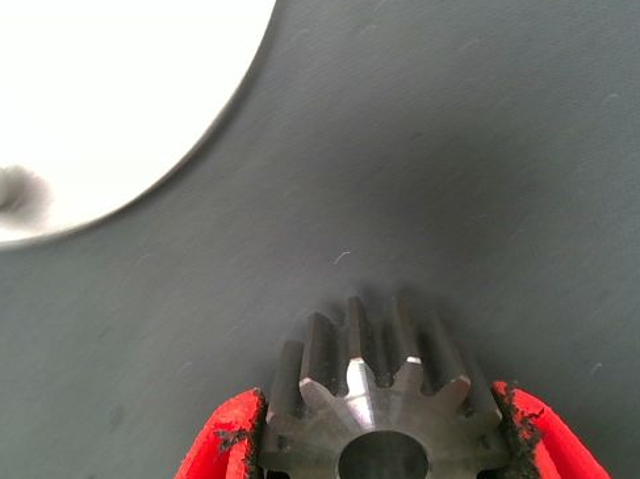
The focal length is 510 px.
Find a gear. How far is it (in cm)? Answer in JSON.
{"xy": [383, 435], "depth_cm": 8.6}
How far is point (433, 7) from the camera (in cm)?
9.5
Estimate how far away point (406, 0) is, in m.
0.10
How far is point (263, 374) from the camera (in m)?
0.12
